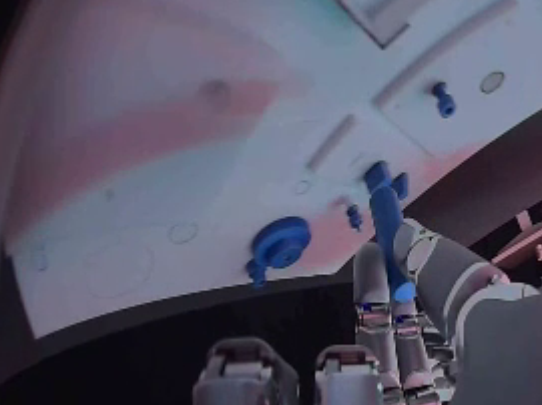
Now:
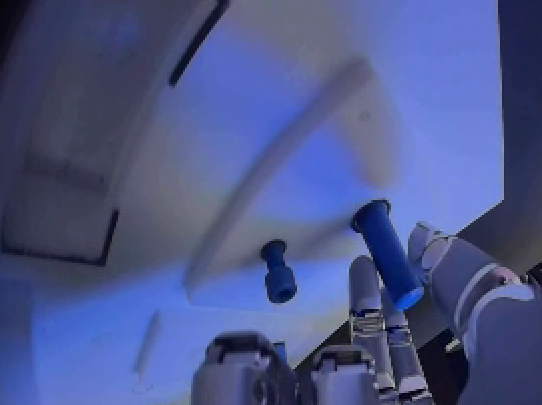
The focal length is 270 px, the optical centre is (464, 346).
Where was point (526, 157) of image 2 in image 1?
out of view
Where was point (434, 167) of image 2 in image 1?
[531, 59]
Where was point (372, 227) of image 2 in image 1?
moved
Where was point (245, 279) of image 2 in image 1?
[414, 105]
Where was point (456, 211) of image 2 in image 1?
[537, 96]
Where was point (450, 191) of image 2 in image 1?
[536, 78]
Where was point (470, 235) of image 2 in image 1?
out of view
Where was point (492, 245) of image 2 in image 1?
out of view
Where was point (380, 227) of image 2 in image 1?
moved
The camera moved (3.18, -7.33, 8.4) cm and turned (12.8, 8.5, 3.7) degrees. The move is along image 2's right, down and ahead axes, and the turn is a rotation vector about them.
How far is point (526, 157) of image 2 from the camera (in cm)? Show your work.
In image 1: out of view, so can't triangulate
Depth by eye ≈ 18.2 cm
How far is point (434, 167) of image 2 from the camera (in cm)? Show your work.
In image 1: (531, 59)
Lens distortion: too large to triangulate
Depth by eye ≈ 13.2 cm
